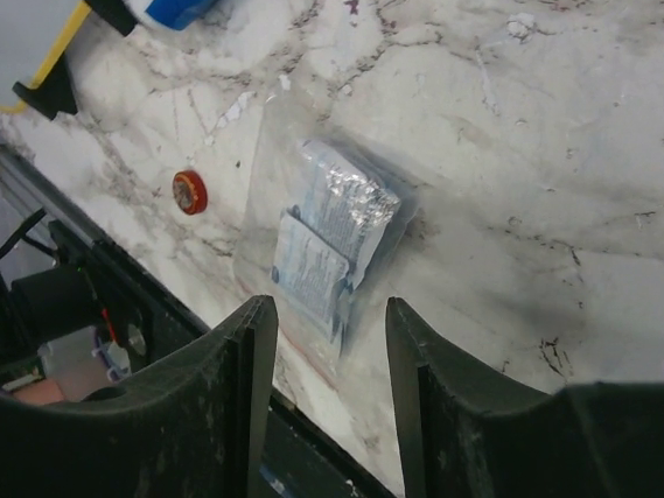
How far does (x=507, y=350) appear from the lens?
0.519 ft

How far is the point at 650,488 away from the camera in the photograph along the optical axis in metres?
0.028

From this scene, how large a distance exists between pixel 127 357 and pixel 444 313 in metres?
0.365

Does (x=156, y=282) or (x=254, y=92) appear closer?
(x=254, y=92)

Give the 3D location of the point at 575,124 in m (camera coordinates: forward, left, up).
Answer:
(0.122, -0.067, 0.034)

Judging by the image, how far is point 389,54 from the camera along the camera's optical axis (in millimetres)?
155

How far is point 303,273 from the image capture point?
0.680 feet

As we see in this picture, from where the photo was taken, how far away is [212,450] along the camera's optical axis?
8.4 cm

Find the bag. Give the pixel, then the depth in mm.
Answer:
(332, 235), 184 mm

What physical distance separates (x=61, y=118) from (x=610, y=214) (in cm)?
41.7

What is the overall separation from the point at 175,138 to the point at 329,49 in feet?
0.440

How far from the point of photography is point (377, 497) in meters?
0.242

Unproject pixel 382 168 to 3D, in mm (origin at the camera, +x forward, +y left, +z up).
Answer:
(173, -19, 30)

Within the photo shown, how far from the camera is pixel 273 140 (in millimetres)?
210

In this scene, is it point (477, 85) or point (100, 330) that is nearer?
point (477, 85)

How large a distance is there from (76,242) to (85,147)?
113 mm

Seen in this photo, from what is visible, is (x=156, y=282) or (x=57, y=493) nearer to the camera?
(x=57, y=493)

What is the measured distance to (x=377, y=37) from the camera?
15.7 cm
